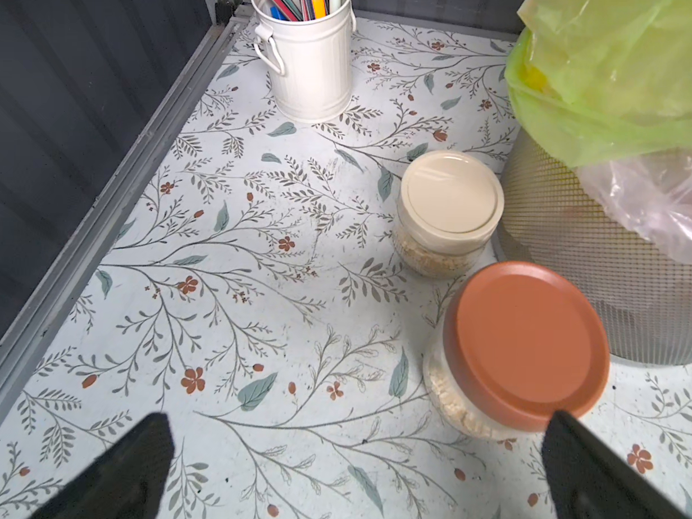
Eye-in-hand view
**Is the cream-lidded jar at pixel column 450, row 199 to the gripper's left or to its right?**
right

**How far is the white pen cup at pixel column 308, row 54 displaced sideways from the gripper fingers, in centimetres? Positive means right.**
-4

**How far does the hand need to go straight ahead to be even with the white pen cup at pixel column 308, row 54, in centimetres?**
32

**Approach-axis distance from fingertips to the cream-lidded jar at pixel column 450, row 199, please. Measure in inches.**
8

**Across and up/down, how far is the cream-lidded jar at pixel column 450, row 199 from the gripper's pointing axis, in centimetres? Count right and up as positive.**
(7, -3)

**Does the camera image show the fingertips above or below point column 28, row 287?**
below

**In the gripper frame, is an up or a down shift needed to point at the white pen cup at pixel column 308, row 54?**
up

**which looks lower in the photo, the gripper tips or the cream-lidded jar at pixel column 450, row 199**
the gripper tips

